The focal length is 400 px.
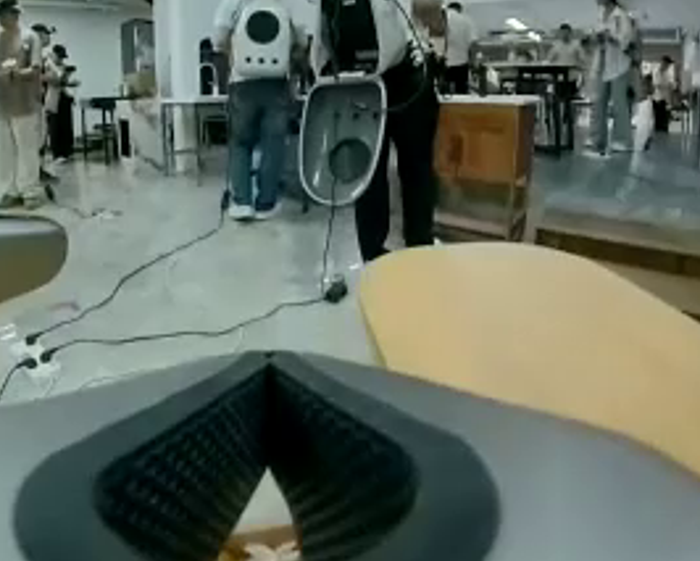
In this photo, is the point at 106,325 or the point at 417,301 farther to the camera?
the point at 106,325

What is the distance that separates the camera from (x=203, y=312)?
143.4 cm

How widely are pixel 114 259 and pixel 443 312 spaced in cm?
169.0

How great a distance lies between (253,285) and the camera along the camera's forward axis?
1643mm

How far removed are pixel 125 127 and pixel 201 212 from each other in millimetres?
2027

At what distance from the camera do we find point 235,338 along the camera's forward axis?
1306mm

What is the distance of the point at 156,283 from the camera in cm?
157.6

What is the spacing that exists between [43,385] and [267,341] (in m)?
0.690

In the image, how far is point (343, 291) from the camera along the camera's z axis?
1.616m

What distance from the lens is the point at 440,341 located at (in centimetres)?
57.2

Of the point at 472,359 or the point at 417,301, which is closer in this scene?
the point at 472,359

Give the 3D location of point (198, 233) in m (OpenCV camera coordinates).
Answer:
(-0.851, -0.242, 2.151)

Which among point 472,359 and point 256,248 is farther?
point 256,248

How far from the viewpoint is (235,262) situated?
1.837 meters

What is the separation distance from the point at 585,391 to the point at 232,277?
145.2 centimetres

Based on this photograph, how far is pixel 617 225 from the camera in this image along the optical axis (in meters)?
1.778

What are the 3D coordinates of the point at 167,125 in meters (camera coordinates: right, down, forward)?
(-1.773, -1.454, 3.377)

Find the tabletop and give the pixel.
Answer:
[656, 393]
